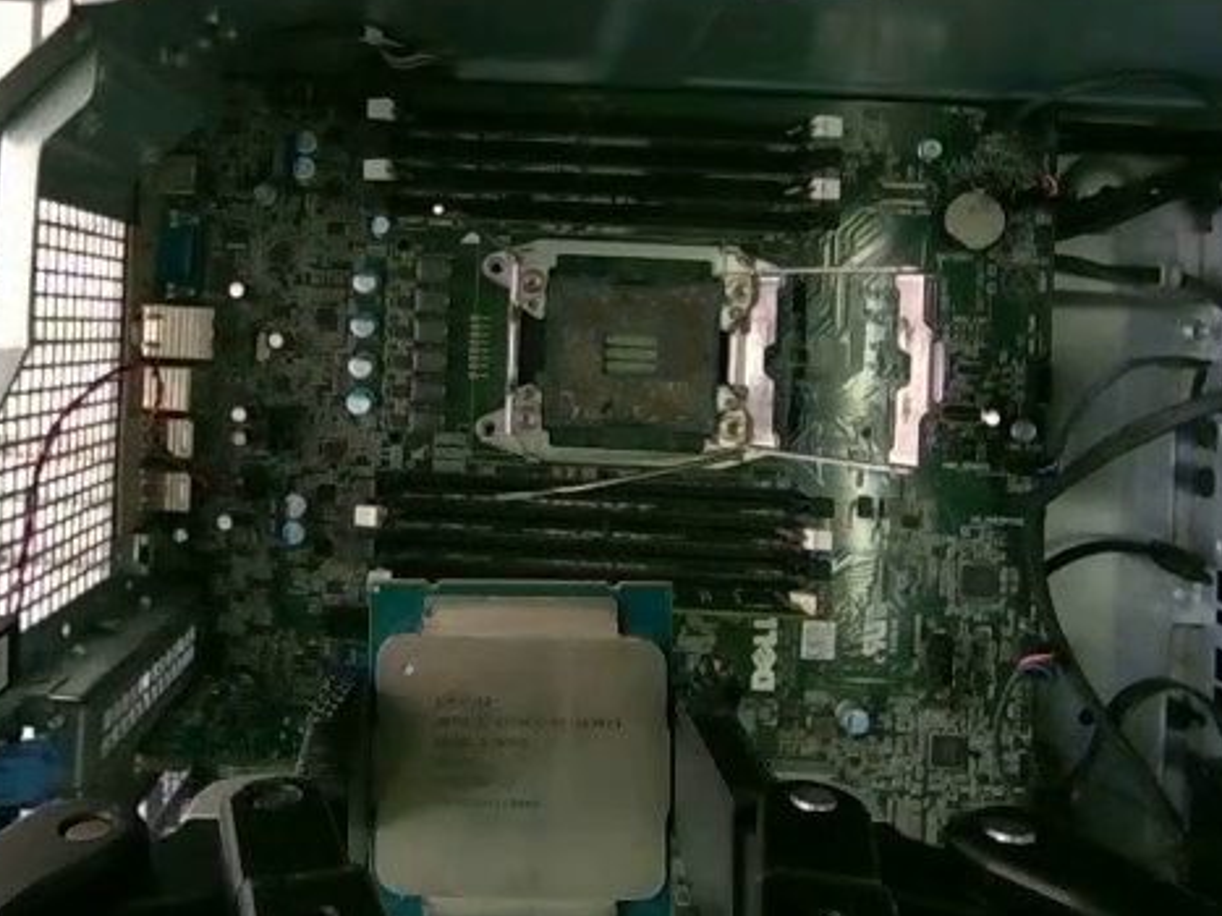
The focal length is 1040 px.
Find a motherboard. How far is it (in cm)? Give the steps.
Location: (705, 344)
Endpoints: (164, 422), (1031, 477)
Size in the image = sqrt((1031 - 164)^2 + (477 - 422)^2) = 869 px
Real size ≈ 29.3 cm
Depth = focal length * real size / size in the image = 1040 * 29.3 / 869 = 35.1 cm
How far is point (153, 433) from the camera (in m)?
0.343
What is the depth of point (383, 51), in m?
0.329
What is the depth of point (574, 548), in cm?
35.4
